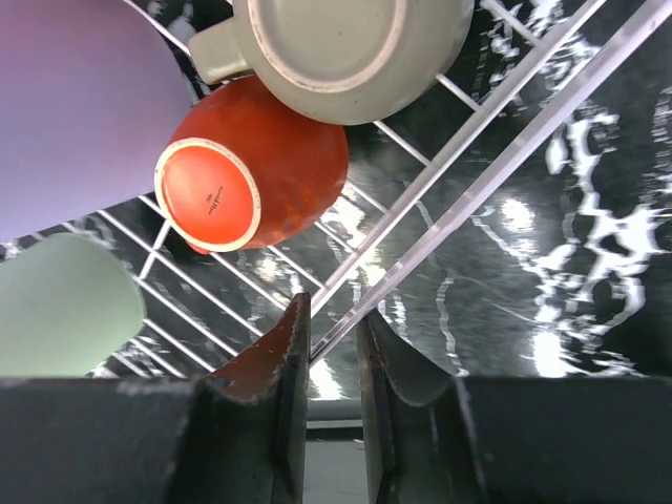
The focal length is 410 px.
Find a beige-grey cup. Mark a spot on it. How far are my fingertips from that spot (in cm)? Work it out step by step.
Where the fingertips would meet: pixel (335, 310), depth ≈ 14.9 cm
Beige-grey cup: pixel (347, 47), depth ≈ 9.4 cm
Ahead = object depth - fingertip depth = 9.4 - 14.9 = -5.5 cm
Right of the fingertips ≈ 0.3 cm
Down from the fingertips ≈ -6.7 cm
Straight-line distance = √(ahead² + right² + down²) = √((-5.5)² + 0.3² + (-6.7)²) = 8.7 cm
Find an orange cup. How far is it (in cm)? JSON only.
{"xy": [252, 168], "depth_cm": 11.8}
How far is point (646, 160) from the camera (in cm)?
17.9
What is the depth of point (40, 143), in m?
0.135
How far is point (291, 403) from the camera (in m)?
0.095
